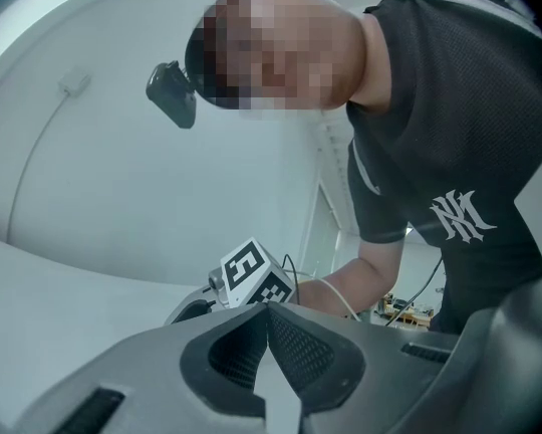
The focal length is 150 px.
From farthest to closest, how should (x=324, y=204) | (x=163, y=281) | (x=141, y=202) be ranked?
(x=324, y=204) → (x=163, y=281) → (x=141, y=202)

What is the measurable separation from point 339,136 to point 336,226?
3.129 m

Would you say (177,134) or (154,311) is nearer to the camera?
(154,311)

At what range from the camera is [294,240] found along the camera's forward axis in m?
1.579

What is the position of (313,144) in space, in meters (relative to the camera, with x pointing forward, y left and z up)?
(1.905, -0.572, 0.968)

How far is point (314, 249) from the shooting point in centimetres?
293.6

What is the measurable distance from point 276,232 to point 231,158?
27.15 inches

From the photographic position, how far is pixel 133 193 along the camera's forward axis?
1.342 ft

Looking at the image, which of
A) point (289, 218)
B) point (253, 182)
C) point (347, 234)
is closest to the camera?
point (253, 182)

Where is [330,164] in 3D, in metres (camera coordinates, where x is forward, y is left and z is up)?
(2.321, -0.960, 0.849)

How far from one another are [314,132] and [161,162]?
185.6 cm

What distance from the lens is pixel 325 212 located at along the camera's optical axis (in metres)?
3.314

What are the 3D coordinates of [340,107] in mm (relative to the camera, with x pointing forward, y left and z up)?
(1551, -849, 1309)

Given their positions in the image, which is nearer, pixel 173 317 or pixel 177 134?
pixel 173 317

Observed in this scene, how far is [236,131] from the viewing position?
2.613 feet

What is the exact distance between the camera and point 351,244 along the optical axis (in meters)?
4.928

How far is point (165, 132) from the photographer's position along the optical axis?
483mm

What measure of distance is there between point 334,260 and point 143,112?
5345 millimetres

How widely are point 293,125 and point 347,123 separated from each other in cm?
88.3

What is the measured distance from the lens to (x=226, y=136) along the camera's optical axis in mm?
742

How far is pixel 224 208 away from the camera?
767 millimetres

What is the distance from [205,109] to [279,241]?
107.9 centimetres

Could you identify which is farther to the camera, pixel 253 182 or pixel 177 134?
pixel 253 182
